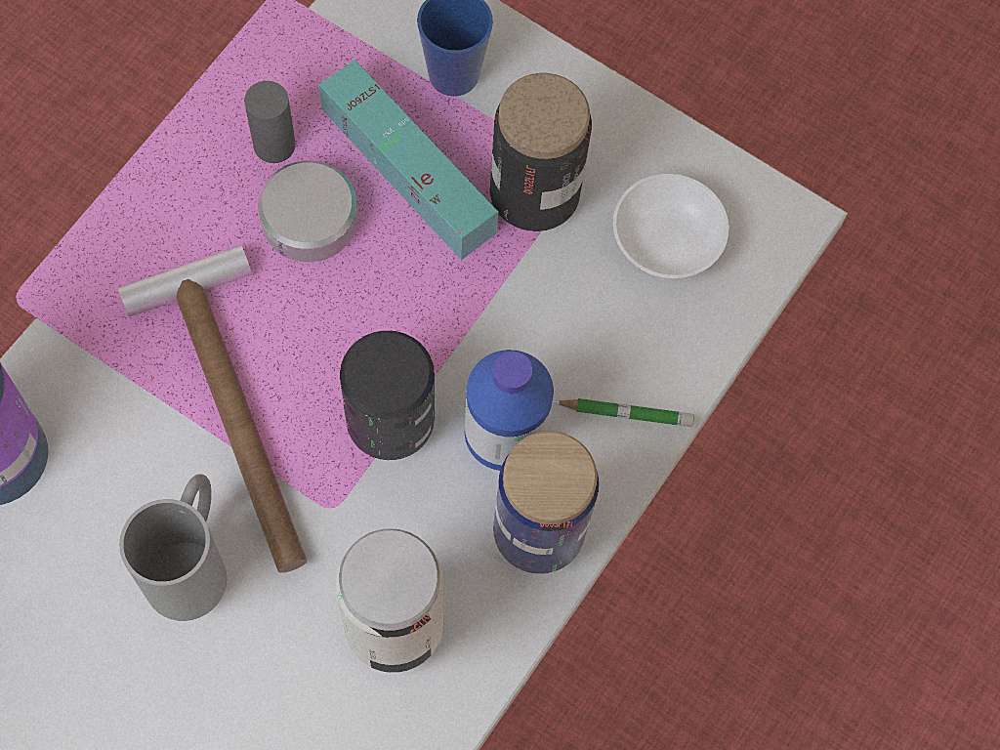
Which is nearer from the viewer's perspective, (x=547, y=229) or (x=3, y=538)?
(x=3, y=538)

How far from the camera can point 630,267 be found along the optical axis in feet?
4.881

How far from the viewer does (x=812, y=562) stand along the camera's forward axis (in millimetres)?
2243

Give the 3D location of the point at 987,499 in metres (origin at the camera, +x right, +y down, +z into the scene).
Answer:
(0.657, 0.168, 2.284)

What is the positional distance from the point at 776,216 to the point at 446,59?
32.4cm

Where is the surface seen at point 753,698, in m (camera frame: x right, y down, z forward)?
(0.325, 0.415, 2.174)

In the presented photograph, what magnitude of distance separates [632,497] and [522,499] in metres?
0.186

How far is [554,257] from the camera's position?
4.883 ft

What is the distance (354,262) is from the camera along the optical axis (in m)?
1.478

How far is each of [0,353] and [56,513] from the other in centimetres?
98.5

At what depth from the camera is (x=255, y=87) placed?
144.9cm

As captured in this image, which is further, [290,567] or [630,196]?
[630,196]

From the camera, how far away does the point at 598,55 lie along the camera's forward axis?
251.6 centimetres

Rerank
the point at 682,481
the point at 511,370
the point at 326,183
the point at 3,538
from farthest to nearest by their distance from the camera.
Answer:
1. the point at 682,481
2. the point at 326,183
3. the point at 3,538
4. the point at 511,370

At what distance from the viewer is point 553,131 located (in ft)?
4.490

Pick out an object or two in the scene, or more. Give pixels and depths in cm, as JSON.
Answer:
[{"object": "box", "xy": [408, 159], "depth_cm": 146.7}, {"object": "bottle", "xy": [505, 404], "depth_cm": 130.9}]

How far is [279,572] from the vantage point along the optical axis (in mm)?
1366

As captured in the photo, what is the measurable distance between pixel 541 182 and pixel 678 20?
1.220 m
